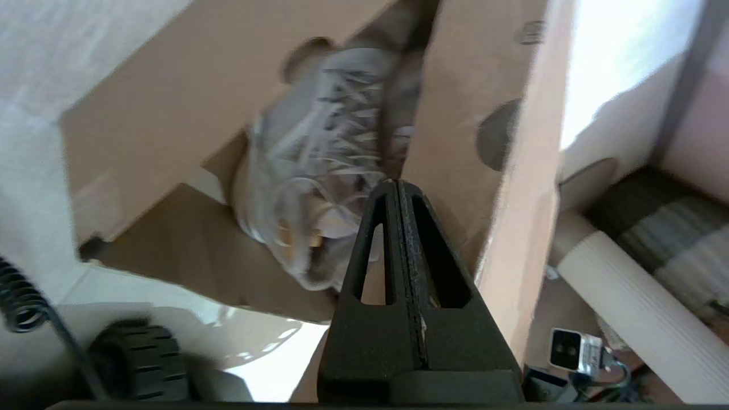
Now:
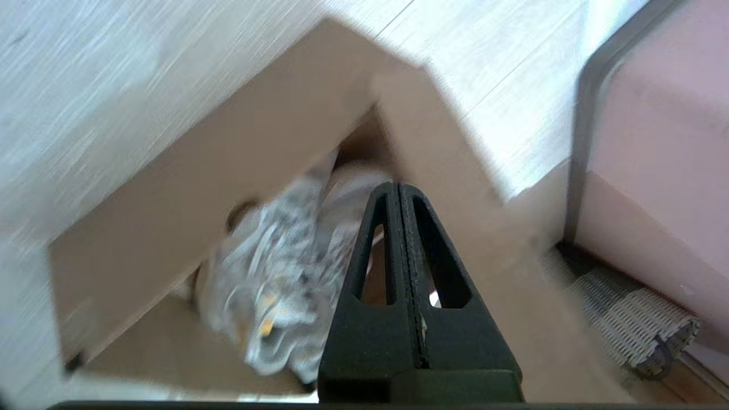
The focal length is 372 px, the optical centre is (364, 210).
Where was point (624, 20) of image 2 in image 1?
out of view
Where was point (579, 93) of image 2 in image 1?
out of view
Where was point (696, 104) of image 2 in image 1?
out of view
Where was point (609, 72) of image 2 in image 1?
out of view
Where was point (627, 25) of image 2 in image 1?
out of view
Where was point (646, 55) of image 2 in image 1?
out of view
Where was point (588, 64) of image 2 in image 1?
out of view
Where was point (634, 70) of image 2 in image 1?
out of view
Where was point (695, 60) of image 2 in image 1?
out of view
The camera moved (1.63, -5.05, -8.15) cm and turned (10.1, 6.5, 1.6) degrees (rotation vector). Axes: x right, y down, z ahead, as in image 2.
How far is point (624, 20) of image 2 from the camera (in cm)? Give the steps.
Match in image 1: out of view, so can't triangulate
Depth ≈ 56.4 cm
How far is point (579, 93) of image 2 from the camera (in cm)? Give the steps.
Match in image 1: out of view, so can't triangulate
Depth ≈ 62.7 cm
